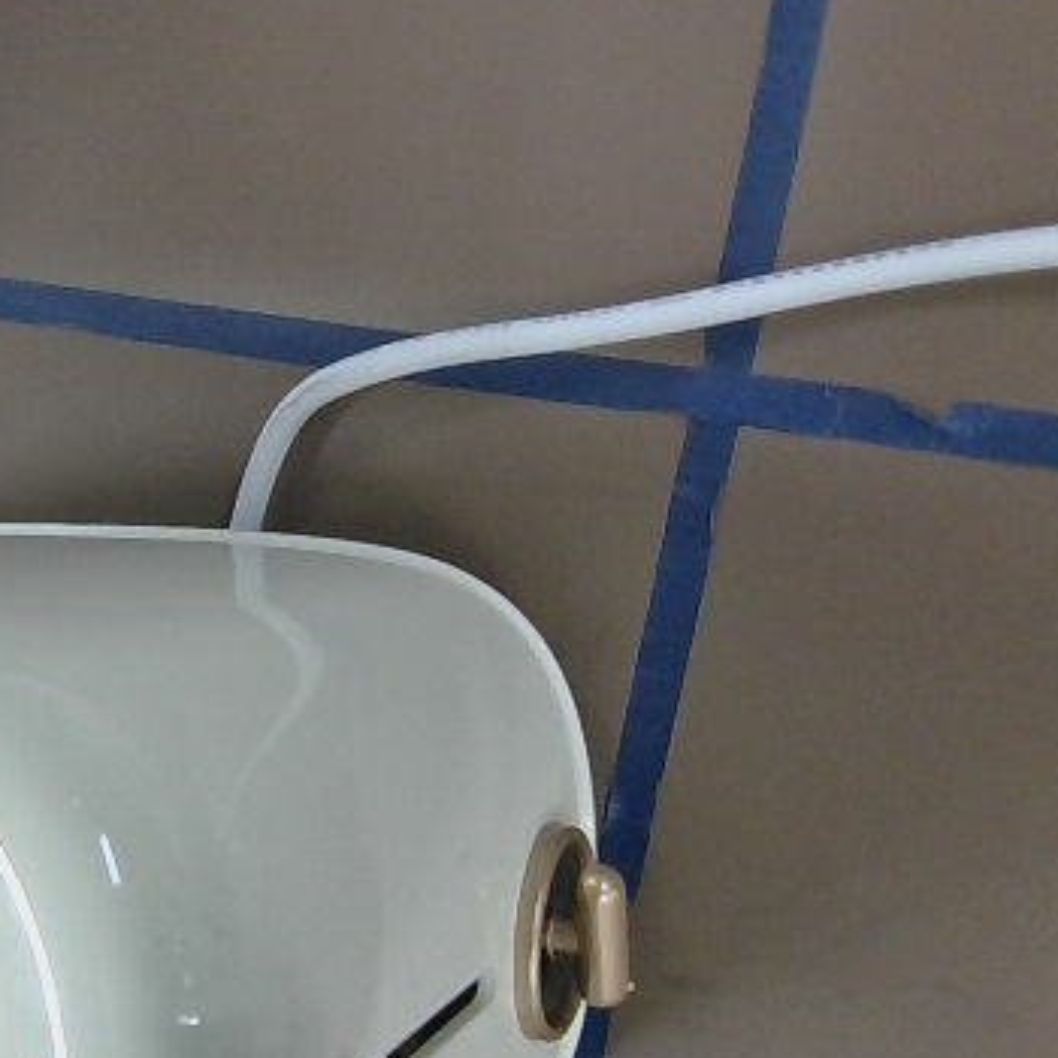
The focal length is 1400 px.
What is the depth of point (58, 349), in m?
0.338
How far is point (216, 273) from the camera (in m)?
0.316
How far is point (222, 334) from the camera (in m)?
0.318
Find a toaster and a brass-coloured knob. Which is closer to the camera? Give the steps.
Toaster: pixel (179, 832), depth ≈ 16.4 cm
Brass-coloured knob: pixel (569, 932), depth ≈ 25.0 cm
Depths: 16.4 < 25.0
Closer to the camera: toaster
